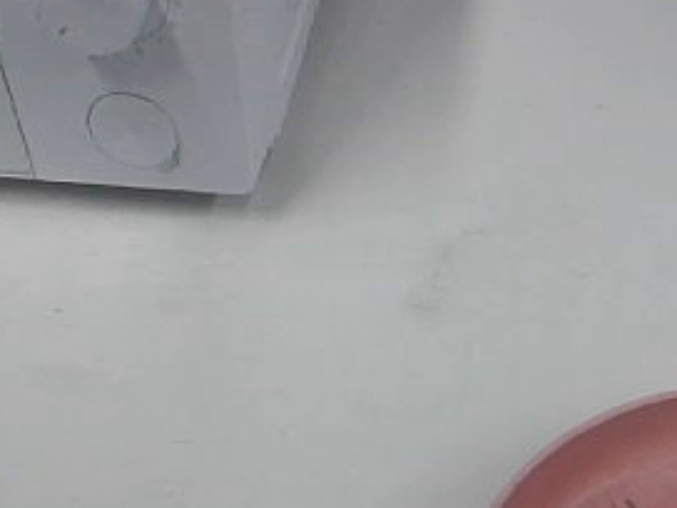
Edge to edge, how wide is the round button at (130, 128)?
3.5 centimetres
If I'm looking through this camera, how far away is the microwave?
47.5 centimetres
